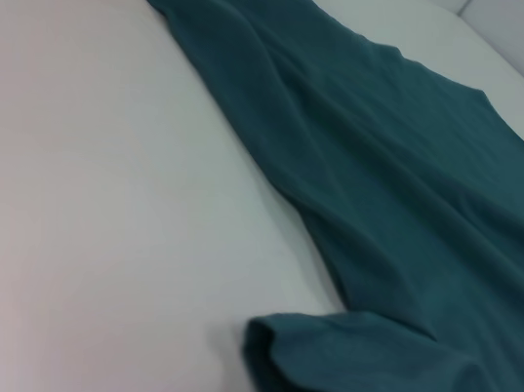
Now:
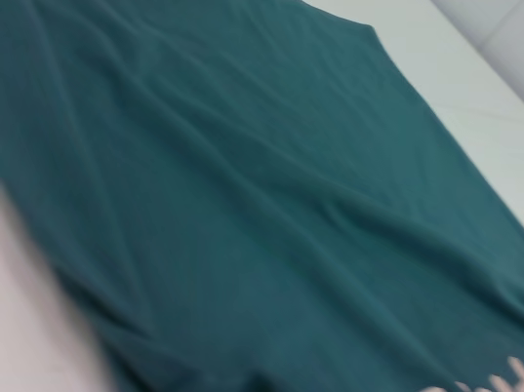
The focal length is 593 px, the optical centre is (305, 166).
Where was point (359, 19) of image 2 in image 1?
[470, 86]
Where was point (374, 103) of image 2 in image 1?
[491, 146]
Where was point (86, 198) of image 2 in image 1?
[297, 156]
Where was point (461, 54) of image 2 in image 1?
out of view
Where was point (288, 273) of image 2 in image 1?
[440, 240]
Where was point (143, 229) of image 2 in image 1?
[333, 187]
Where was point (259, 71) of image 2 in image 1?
[396, 107]
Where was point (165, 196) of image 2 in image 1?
[344, 171]
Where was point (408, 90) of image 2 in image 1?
[519, 142]
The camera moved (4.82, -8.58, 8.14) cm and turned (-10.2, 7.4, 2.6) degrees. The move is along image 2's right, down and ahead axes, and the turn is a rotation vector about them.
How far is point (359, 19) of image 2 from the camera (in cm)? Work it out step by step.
In image 1: (470, 86)
Lens distortion: small
Corrected for the turn = (470, 86) rotated by (10.2, -7.4, -2.6) degrees = (389, -28)
Parallax in y = -28 − 19 = -47 px
Pixels from centre = -28 − 166 = -194 px
Depth = (focal length × move down − pixels from centre × move ahead) ÷ parallax = (593 × (-8.58) − (-194) × 8.14) ÷ (-47) = (-5087.94 − (-1579.16)) ÷ (-47) = -3508.78 ÷ (-47) = 74.7 cm
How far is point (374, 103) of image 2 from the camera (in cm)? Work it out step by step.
In image 1: (491, 146)
Lens distortion: small
Corrected for the turn = (491, 146) rotated by (10.2, -7.4, -2.6) degrees = (409, 34)
Parallax in y = 34 − 103 = -69 px
Pixels from centre = 34 − 166 = -132 px
Depth = (focal length × move down − pixels from centre × move ahead) ÷ parallax = (593 × (-8.58) − (-132) × 8.14) ÷ (-69) = (-5087.94 − (-1074.48)) ÷ (-69) = -4013.46 ÷ (-69) = 58.2 cm
